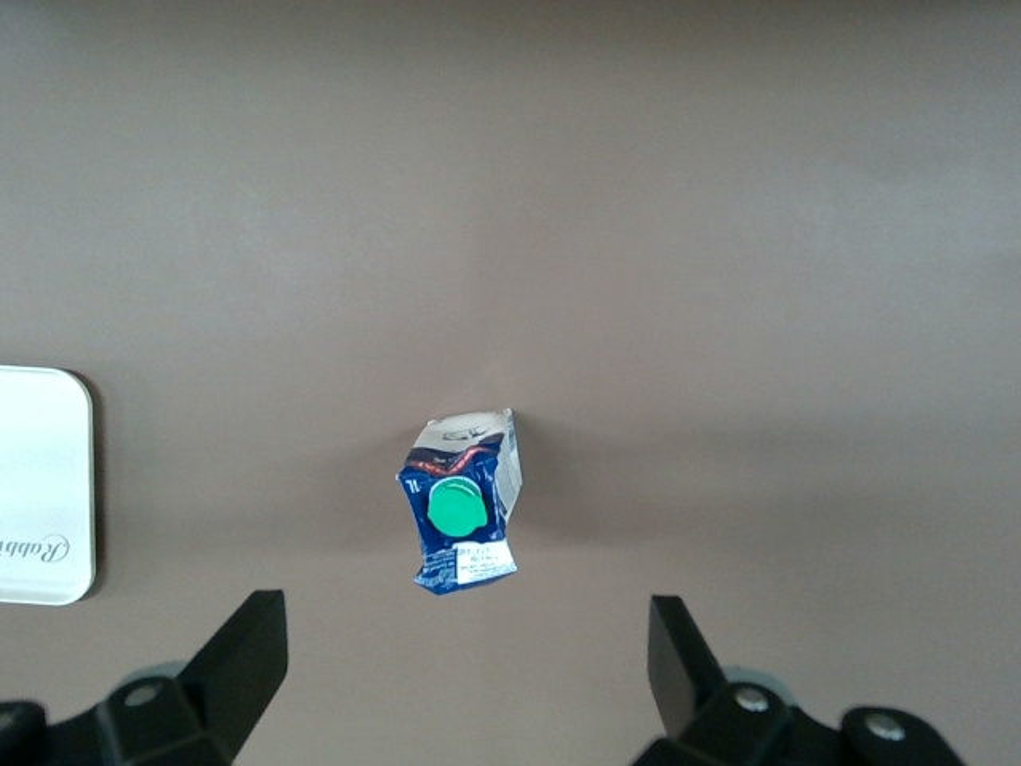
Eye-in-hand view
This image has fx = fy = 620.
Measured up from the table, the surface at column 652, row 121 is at 0 cm.
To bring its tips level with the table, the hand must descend 38 cm.
